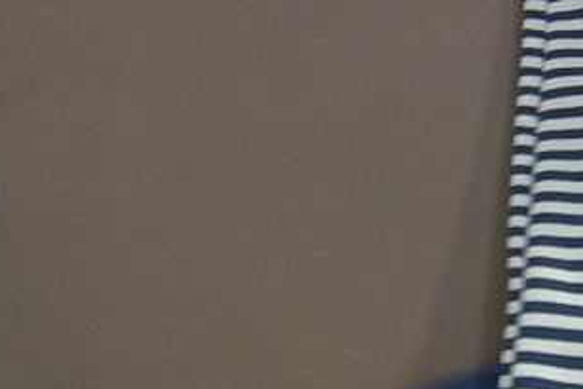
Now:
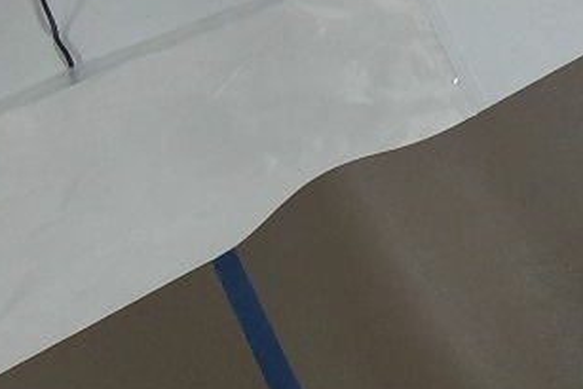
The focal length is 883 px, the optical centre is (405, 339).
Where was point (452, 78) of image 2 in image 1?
out of view
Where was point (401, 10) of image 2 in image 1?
out of view
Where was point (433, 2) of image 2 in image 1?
out of view
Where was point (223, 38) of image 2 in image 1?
out of view
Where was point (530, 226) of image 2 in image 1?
out of view
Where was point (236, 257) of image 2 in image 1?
out of view
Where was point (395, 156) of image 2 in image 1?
out of view
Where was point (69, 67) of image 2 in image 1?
out of view
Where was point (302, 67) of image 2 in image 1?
out of view
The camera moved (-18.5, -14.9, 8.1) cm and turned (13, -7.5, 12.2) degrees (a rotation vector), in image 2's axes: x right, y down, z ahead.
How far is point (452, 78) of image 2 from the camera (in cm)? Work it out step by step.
Same point in image 1: out of view, so can't triangulate
Depth ≈ 50.3 cm
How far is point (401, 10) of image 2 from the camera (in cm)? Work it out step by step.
Same point in image 1: out of view, so can't triangulate
Depth ≈ 54.1 cm
